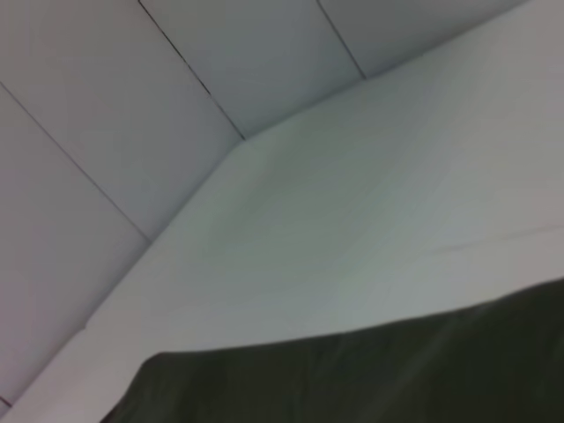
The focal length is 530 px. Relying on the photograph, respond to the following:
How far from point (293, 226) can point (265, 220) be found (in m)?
0.095

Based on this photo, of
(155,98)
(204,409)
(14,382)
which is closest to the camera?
(204,409)

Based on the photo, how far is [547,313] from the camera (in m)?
0.339

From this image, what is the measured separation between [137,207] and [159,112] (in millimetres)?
222

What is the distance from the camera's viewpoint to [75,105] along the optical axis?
1029 mm

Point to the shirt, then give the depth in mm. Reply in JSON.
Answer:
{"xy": [371, 379], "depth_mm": 390}

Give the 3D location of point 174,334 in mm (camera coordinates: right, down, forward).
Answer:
(-141, 152, 676)

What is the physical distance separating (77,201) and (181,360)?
1.720 feet

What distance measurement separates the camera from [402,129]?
746 millimetres

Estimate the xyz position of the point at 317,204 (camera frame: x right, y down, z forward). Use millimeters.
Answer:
(42, -12, 716)

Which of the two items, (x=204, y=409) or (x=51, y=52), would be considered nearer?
(x=204, y=409)

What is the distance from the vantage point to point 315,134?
38.92 inches

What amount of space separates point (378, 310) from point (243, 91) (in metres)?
0.866

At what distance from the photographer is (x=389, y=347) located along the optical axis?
404 mm

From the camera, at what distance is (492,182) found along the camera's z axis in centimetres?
50.2

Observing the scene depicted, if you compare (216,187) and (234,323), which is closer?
(234,323)

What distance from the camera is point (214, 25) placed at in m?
1.128

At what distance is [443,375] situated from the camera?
350 millimetres
